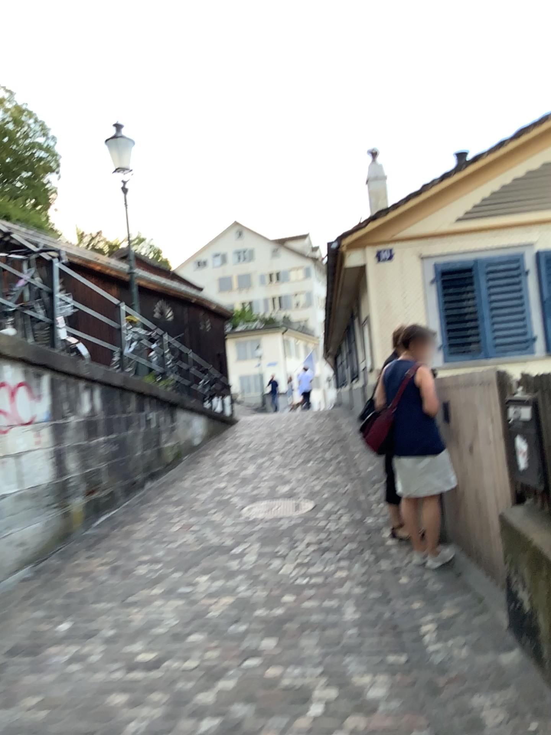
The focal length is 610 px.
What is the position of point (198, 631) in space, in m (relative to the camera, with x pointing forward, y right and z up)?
(3.24, -0.41, -1.45)

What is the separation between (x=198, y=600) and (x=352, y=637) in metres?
1.05

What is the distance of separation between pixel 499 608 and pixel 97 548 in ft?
10.4

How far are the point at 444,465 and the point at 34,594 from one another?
111 inches

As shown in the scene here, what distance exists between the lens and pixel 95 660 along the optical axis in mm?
2982

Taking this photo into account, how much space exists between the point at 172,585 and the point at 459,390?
7.26 feet

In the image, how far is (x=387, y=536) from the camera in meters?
4.61

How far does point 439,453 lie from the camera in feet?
13.3

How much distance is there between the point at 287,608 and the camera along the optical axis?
11.4ft

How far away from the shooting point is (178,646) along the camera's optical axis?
308cm

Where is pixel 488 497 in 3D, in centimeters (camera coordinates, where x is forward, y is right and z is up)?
(312, 109, -70)

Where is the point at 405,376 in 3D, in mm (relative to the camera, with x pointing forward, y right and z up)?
(4062, 869, -110)

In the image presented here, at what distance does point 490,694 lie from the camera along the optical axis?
243 centimetres

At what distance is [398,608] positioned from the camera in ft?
11.0

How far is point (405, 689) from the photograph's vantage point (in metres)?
2.56

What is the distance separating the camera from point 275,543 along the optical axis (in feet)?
15.4
